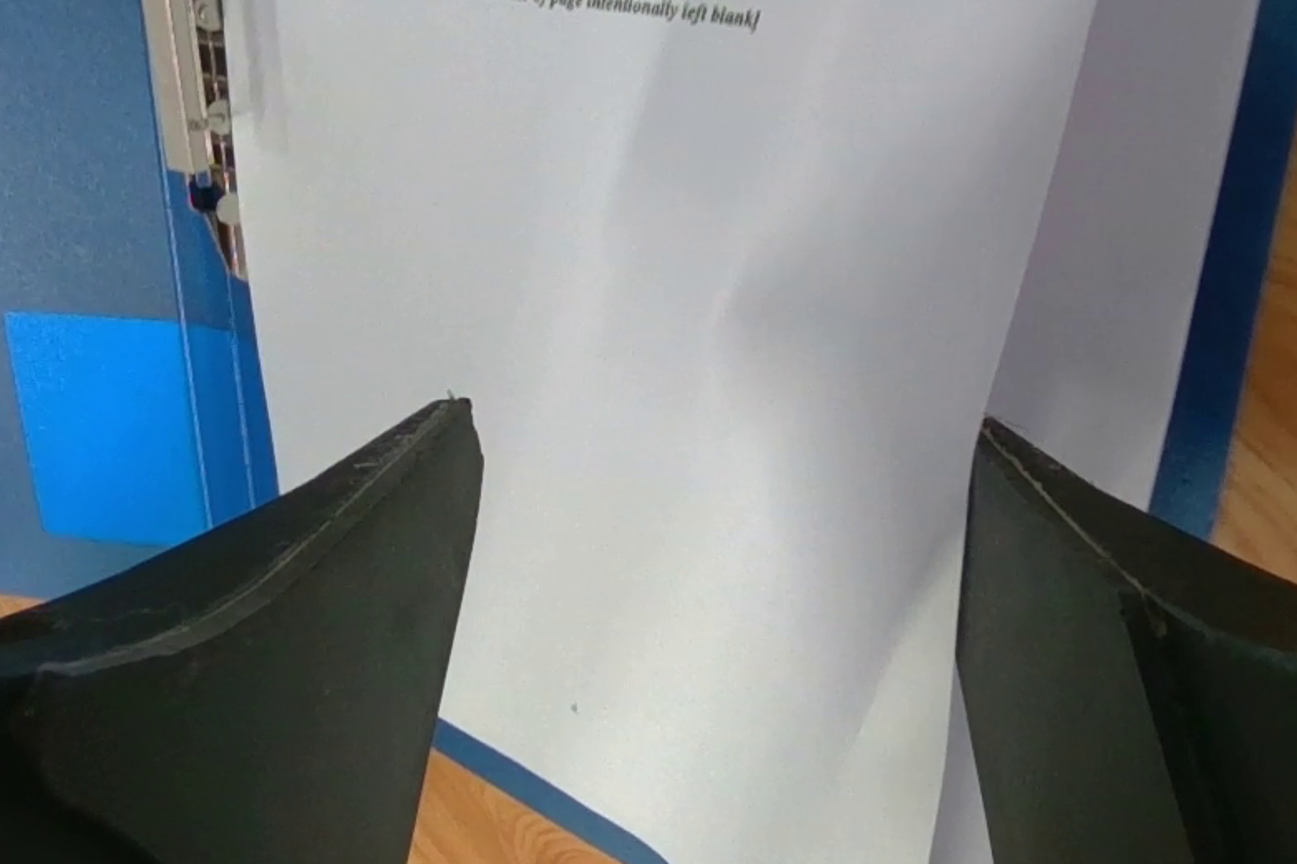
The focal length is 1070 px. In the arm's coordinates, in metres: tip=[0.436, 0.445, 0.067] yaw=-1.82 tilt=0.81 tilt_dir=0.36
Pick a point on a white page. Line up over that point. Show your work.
White page: at (652, 228)
Where the gripper would land: (820, 353)
Gap right in the picture ~ -0.033 m
Gap up in the picture ~ 0.020 m
Picture right, in the arm's axes = (cos(yaw), sin(yaw)) = (cos(-1.82), sin(-1.82)) = (-0.247, -0.969)
Picture up, in the arm's axes = (-sin(yaw), cos(yaw)) = (0.969, -0.247)
Move = gap right * picture right + gap up * picture up = -0.033 * (-0.247, -0.969) + 0.020 * (0.969, -0.247) = (0.028, 0.027) m
Target = tip + move = (0.436, 0.445) + (0.028, 0.027) = (0.464, 0.472) m
Distance to move = sqrt(0.028**2 + 0.027**2) = 0.039 m
Lined up already (within 0.02 m)? 0.039 >= 0.02, so no
